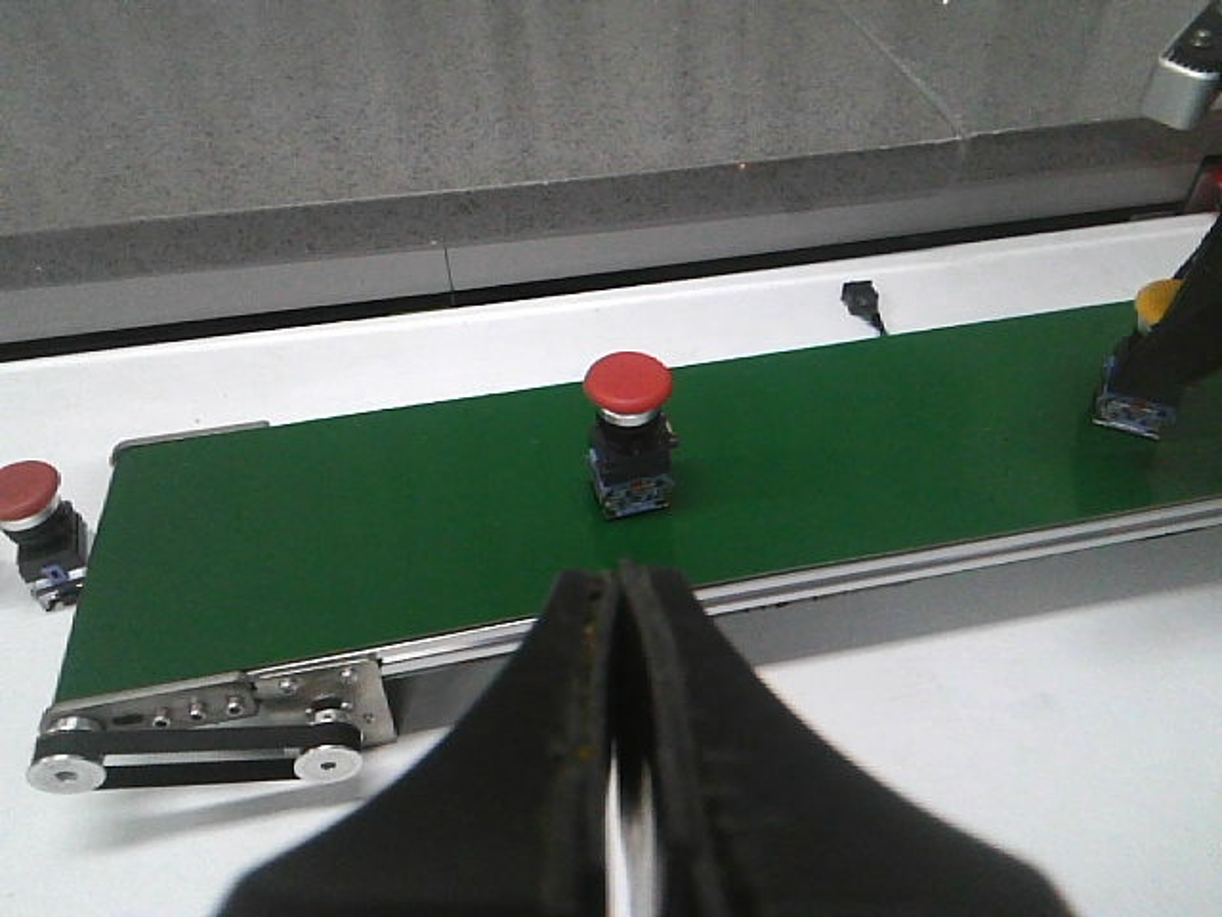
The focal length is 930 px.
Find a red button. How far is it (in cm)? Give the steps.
Position in the image: (625, 383)
Opposite edges: (585, 383), (671, 383)
Size in pixels = 671 − 585 = 86 px
Physical size ≈ 3.6 cm
Depth = focal length × physical size / size in pixels = 930 × 3.6 / 86 = 38.9 cm
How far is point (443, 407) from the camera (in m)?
0.501
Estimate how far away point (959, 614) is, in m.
0.481
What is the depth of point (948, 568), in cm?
43.2
